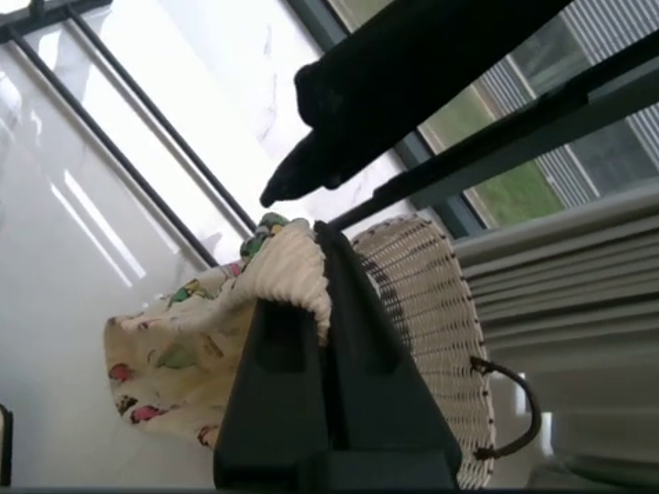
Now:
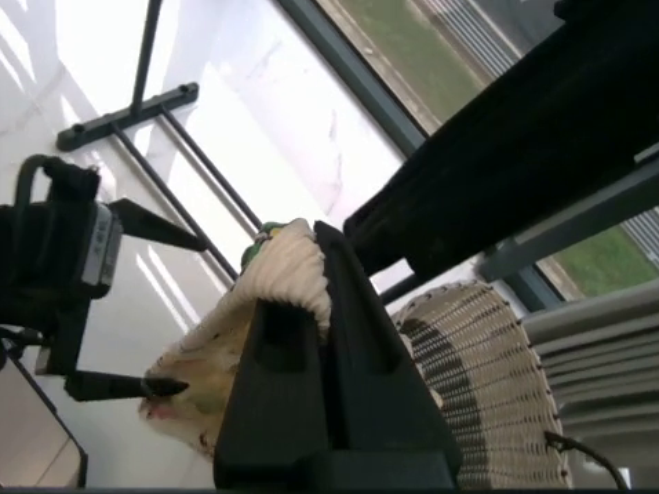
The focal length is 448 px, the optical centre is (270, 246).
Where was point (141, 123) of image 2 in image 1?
[45, 28]
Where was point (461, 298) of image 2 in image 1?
[399, 232]
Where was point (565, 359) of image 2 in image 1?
[485, 282]
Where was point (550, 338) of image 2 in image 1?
[473, 263]
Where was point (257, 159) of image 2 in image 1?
[185, 77]
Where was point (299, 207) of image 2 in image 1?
[233, 137]
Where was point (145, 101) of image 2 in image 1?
[48, 1]
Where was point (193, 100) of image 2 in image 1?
[107, 3]
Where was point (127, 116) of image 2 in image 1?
[27, 19]
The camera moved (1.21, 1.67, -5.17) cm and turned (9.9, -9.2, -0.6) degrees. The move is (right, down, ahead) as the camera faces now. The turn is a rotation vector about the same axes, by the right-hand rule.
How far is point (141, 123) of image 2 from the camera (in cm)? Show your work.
Same point in image 1: (45, 28)
Lens distortion: small
Corrected for the turn = (45, 28) rotated by (-9.9, 9.2, 0.6) degrees = (141, 125)
Parallax in y = 125 − 123 = 2 px, too small to triangulate
Depth by eye ≈ 109.5 cm
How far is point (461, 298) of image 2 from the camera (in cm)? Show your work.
Same point in image 1: (399, 232)
Lens distortion: small
Corrected for the turn = (399, 232) rotated by (-9.9, 9.2, 0.6) degrees = (483, 313)
Parallax in x = 483 − 461 = 22 px
Pixels from centre = 483 − 270 = 213 px
Depth = (focal length × move right − pixels from centre × move ahead) / parallax = (448 × 1.21 − 213 × (-5.17)) / 22 = (542.08 − (-1101.21)) / 22 = 1643.29 / 22 = 74.7 cm
